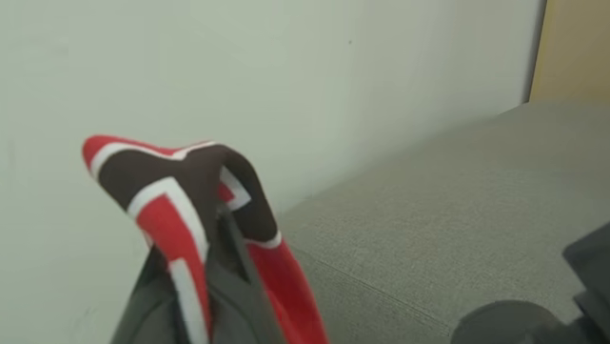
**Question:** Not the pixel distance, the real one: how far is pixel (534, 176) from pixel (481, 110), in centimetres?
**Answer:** about 68.4cm

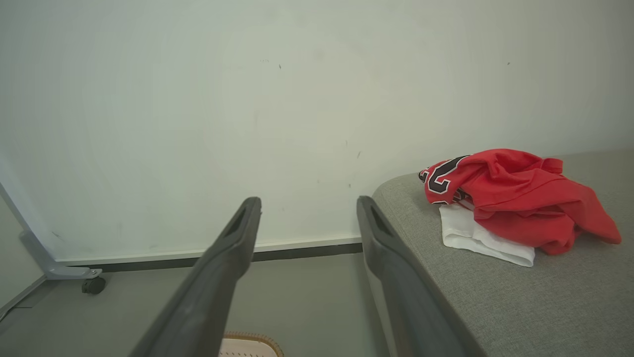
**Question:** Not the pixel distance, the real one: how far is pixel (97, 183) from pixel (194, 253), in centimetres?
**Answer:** about 35.4cm

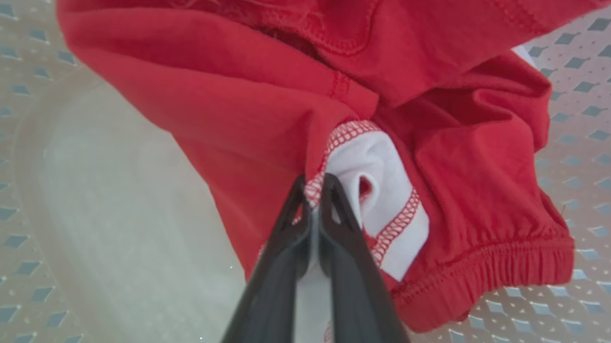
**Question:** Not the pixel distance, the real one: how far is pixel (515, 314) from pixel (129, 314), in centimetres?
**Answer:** about 17.5cm

